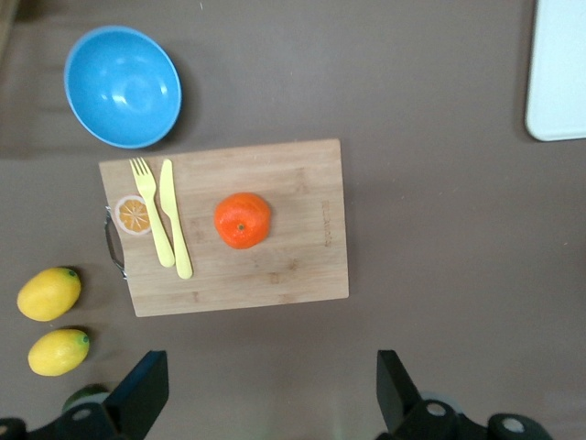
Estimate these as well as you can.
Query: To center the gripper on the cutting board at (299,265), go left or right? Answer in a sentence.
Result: Pretty sure it's right.
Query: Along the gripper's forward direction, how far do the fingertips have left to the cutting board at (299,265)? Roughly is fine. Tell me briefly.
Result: About 363 mm along the axis.
